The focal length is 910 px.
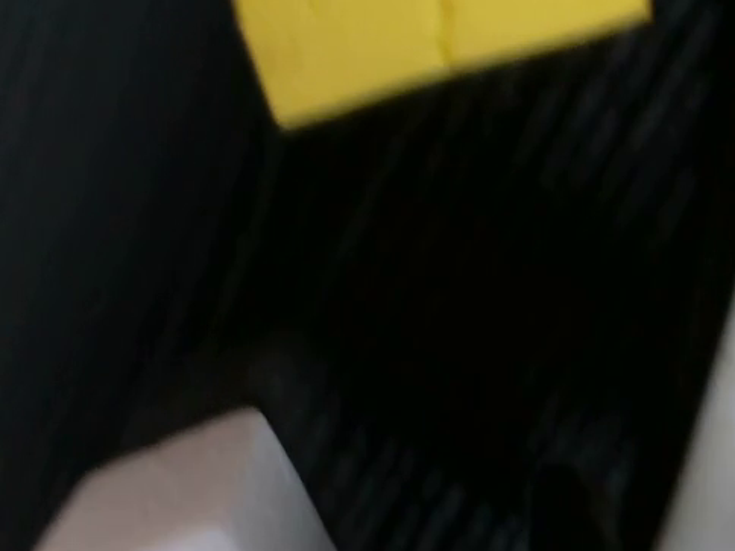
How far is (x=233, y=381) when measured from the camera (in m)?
0.129

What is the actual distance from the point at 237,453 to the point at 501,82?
0.058 metres

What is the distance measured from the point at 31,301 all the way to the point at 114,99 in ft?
0.100

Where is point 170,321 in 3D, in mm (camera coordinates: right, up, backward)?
(-27, -6, -128)

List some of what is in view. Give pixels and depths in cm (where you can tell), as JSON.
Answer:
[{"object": "white charger block", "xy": [175, 547], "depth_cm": 10.2}, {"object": "yellow cube", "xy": [432, 8]}]

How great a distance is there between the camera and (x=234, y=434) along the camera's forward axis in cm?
12.2

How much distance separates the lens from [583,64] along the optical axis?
118 millimetres

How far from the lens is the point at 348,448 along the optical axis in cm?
13.1

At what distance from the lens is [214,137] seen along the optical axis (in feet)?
0.402

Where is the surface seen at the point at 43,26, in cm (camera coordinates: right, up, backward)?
(-4.1, 3.2, -12.1)

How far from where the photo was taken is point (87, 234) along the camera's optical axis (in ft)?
0.416

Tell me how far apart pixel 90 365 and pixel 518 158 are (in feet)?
0.215

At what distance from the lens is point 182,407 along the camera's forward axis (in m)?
0.131

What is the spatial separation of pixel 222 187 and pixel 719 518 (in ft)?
0.271

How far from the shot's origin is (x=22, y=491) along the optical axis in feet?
0.443
